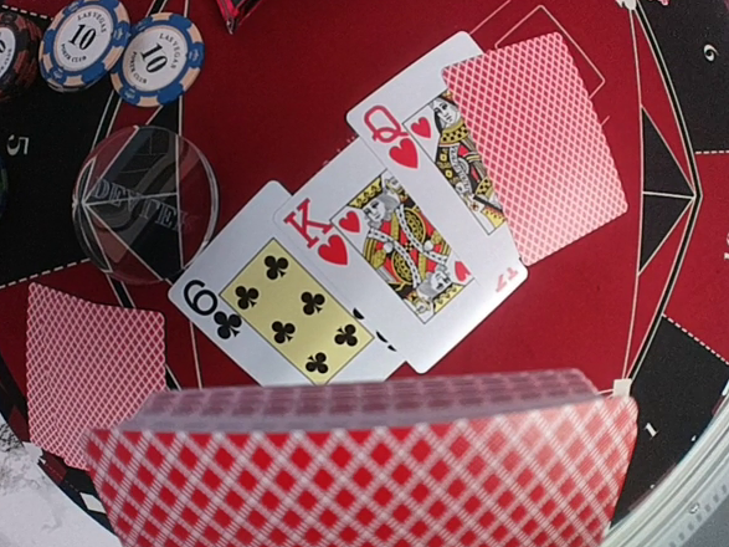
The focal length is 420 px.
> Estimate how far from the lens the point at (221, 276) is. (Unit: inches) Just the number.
6.1
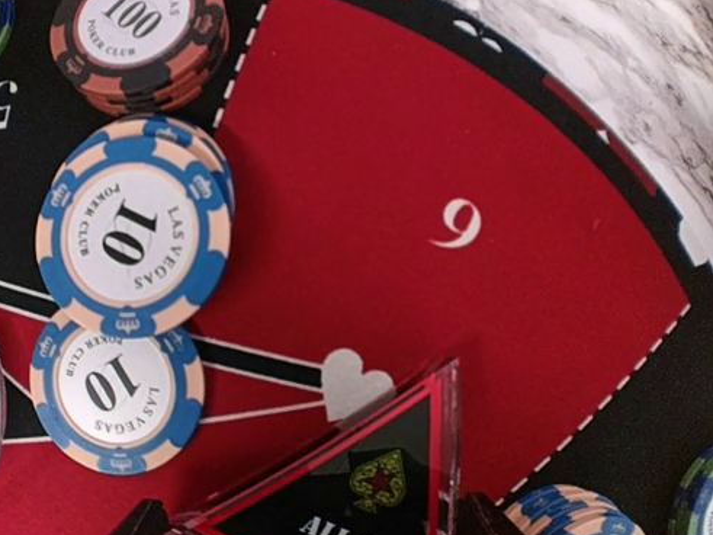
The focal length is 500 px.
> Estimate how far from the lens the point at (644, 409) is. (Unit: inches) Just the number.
4.6
